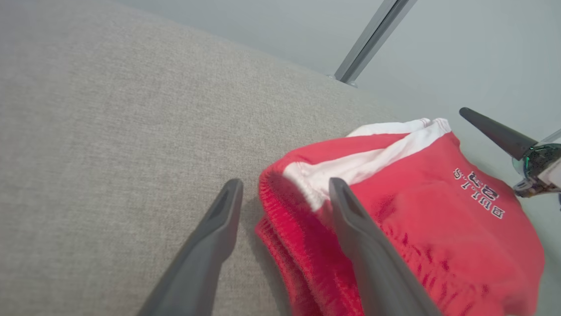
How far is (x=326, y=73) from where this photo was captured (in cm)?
64.5

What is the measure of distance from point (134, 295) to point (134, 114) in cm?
10.0

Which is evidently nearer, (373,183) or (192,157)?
(192,157)

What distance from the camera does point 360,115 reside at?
0.273 metres

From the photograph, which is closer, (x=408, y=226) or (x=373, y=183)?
(x=408, y=226)

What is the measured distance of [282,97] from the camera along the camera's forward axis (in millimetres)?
228

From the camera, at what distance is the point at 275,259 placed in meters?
0.114

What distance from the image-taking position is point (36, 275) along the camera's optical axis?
84 mm

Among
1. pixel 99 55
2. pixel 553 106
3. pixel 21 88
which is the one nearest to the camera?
pixel 21 88

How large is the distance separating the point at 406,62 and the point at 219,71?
0.606 metres

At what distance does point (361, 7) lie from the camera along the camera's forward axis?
0.524 meters

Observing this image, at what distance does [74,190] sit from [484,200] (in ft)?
1.036

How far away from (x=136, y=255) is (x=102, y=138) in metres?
0.066

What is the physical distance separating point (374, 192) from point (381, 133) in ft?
0.265

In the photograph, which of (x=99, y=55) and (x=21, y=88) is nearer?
(x=21, y=88)

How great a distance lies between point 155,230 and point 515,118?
119.4 centimetres

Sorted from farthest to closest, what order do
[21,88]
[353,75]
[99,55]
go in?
[353,75] → [99,55] → [21,88]

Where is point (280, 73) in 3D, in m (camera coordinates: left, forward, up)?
(-0.001, 0.267, 0.091)

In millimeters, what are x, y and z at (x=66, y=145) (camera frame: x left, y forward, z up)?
(103, 118, 6)

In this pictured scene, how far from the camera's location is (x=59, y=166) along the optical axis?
0.110m

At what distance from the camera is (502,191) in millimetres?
249

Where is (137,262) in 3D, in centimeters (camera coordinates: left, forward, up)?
(5.9, 9.9, -4.3)

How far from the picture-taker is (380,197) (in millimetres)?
168
